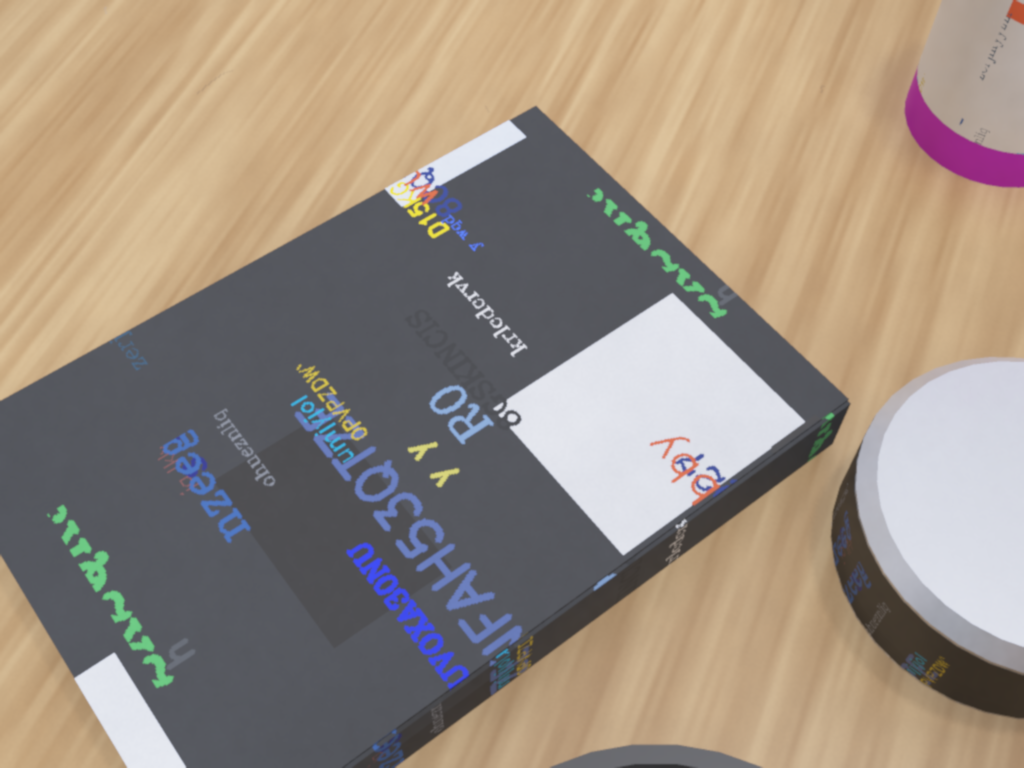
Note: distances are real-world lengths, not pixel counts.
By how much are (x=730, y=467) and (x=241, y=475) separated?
0.121 m

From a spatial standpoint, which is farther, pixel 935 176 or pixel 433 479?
pixel 935 176

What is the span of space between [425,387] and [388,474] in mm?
27

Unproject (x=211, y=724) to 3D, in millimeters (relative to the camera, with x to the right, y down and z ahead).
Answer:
(-66, 75, 277)

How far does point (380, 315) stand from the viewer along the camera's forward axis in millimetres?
337

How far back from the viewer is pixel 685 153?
399 mm

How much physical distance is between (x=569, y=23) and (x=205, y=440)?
8.00 inches

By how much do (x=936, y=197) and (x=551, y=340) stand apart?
0.141 meters

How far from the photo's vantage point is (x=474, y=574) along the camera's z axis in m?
0.296

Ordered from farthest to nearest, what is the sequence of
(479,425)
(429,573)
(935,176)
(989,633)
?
(935,176) > (479,425) > (429,573) > (989,633)

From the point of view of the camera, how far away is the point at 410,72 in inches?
16.41

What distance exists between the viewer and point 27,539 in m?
0.300

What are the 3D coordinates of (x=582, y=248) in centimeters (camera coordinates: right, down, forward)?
(2.0, -3.8, 34.9)

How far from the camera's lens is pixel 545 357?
0.330 meters

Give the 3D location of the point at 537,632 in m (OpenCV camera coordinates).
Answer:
(0.006, 0.057, 0.290)

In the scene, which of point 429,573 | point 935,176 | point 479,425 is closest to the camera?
point 429,573

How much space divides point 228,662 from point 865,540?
149 millimetres

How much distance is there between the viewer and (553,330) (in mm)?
334

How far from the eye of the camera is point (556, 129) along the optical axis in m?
0.374

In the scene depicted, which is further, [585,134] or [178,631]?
[585,134]

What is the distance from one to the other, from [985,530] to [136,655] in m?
0.195

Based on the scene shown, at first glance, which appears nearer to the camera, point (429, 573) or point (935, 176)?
point (429, 573)

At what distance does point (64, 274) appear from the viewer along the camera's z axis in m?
0.370
